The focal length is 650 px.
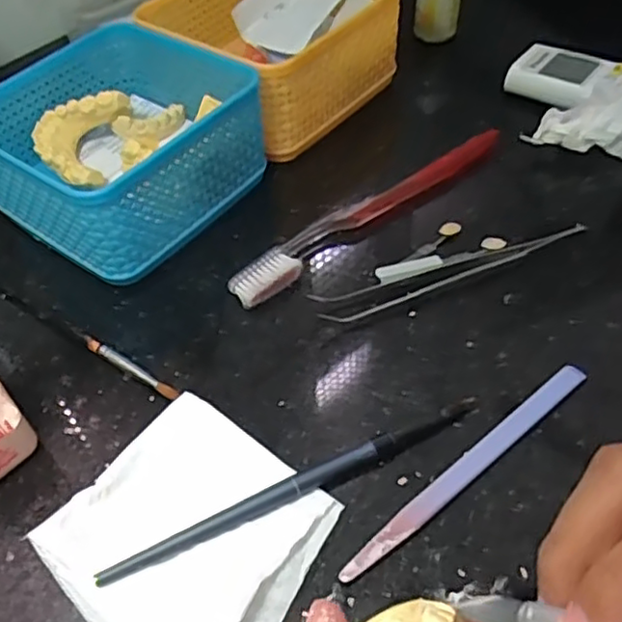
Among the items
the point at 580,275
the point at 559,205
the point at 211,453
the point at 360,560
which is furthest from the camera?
the point at 559,205

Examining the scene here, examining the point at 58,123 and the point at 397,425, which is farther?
the point at 58,123

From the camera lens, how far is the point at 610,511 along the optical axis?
0.173 meters

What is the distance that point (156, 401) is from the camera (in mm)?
296

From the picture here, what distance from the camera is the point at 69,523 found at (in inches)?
9.66

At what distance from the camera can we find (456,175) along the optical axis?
0.385 meters

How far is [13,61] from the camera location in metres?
0.546

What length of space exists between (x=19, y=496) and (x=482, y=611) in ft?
0.637

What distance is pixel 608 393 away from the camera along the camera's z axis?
29.1 centimetres

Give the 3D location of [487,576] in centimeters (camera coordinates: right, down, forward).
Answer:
(6.4, 9.7, 24.2)

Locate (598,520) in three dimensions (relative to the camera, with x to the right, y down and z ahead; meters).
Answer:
(0.073, 0.054, 0.174)

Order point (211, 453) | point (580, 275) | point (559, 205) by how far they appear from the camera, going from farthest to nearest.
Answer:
point (559, 205) → point (580, 275) → point (211, 453)

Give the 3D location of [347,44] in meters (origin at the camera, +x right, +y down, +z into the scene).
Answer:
(0.021, -0.157, 0.397)

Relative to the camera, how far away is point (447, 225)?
0.358 meters

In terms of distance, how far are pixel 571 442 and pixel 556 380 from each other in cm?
2.8

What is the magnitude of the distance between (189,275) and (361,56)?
0.181 m

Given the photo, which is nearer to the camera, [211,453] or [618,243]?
[211,453]

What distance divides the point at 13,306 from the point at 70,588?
0.537 ft

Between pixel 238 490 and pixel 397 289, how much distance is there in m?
0.129

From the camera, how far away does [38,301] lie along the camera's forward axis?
340 mm

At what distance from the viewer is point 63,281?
34.8 cm

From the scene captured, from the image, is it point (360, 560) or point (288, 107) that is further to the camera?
point (288, 107)

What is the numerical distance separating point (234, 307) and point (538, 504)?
16.5cm
